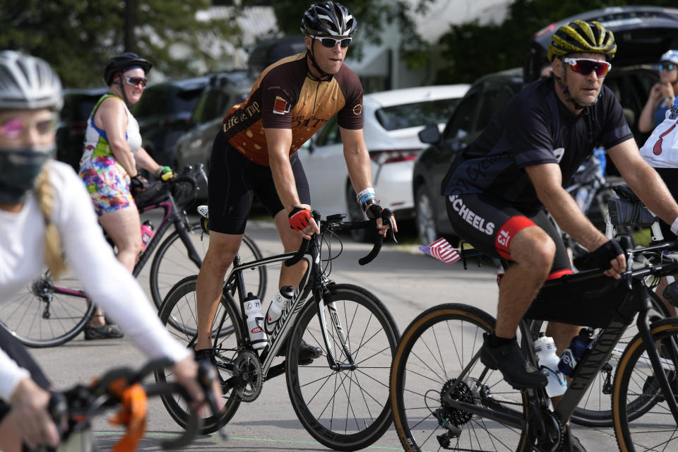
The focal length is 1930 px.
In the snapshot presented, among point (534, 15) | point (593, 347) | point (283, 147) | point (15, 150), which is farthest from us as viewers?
point (534, 15)

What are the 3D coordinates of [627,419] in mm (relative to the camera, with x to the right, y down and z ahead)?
(1056, 709, 7078)

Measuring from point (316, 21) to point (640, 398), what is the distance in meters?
2.55

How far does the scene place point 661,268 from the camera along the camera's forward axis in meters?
7.09

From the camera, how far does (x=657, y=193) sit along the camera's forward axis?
790 cm

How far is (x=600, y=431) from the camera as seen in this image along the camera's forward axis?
9469mm

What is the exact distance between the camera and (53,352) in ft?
42.6

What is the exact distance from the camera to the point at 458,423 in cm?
812

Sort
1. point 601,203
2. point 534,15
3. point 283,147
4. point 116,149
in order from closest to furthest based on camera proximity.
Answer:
1. point 283,147
2. point 116,149
3. point 601,203
4. point 534,15

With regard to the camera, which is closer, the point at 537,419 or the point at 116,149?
the point at 537,419

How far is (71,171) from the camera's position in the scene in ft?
16.8

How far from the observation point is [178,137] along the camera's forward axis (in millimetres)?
33594

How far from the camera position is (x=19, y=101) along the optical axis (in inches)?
184

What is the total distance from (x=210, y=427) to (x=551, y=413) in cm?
241

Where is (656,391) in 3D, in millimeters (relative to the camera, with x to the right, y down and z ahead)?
(1199, 626, 7309)

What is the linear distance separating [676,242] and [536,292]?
56 cm

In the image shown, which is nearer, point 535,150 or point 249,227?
point 535,150

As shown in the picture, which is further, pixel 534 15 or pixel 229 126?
pixel 534 15

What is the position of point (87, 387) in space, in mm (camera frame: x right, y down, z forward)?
(-595, 383, 4586)

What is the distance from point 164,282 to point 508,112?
637 centimetres

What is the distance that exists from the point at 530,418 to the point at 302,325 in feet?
5.80

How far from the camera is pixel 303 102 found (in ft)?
29.9

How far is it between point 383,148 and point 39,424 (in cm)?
1642
